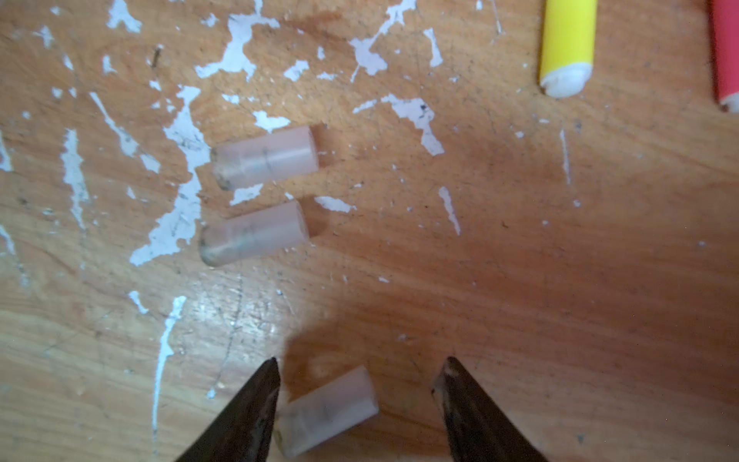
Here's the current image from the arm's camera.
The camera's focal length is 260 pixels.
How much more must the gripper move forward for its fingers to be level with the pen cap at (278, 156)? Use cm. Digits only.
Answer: 2.9
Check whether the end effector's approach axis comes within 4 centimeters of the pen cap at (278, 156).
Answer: Nope.
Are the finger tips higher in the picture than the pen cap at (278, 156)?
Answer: Nope.
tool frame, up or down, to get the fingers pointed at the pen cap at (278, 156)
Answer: up
